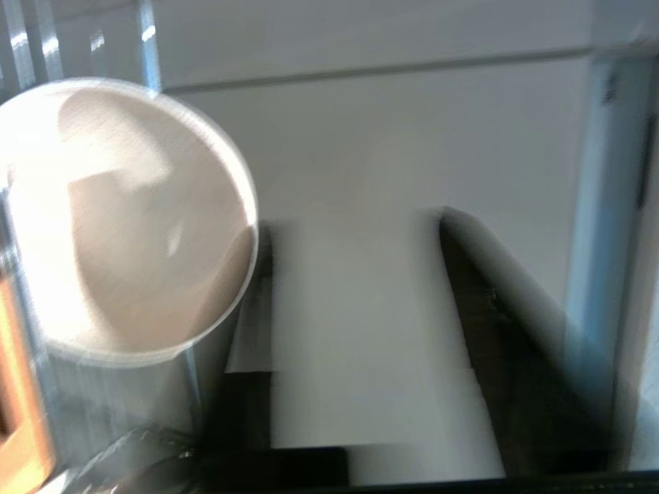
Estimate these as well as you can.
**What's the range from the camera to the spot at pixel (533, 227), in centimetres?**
about 25 centimetres

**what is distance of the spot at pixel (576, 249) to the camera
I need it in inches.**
about 10 inches

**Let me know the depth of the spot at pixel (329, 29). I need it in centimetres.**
about 27 centimetres

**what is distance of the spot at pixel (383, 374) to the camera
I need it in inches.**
about 13 inches

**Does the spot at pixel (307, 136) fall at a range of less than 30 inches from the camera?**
yep

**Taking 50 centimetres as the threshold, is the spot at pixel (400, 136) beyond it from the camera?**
nope

